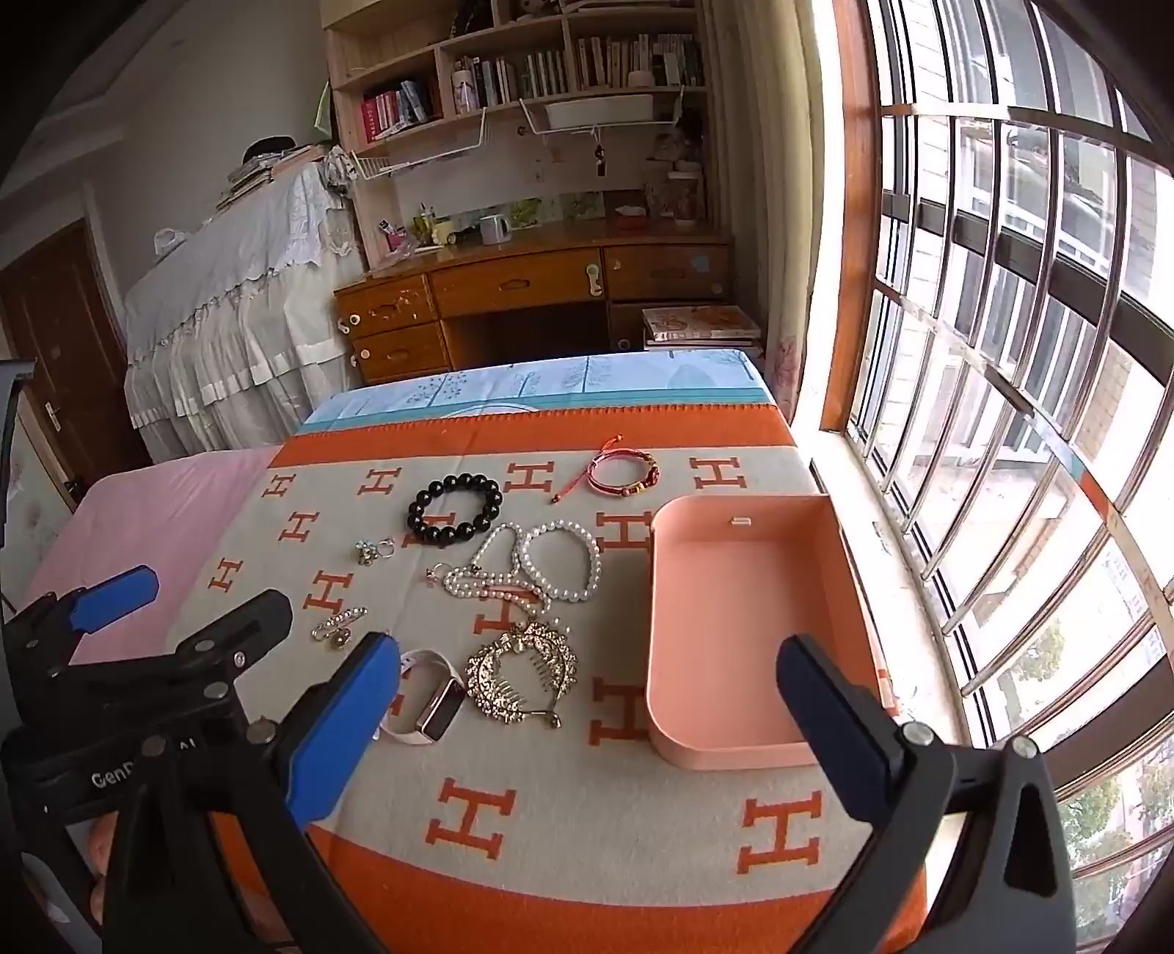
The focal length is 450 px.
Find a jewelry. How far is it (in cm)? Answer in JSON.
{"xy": [434, 534], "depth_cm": 36.9}
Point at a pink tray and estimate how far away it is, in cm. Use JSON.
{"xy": [735, 584], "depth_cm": 30.1}
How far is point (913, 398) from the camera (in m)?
0.654
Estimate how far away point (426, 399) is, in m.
0.581
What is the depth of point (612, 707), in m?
0.253
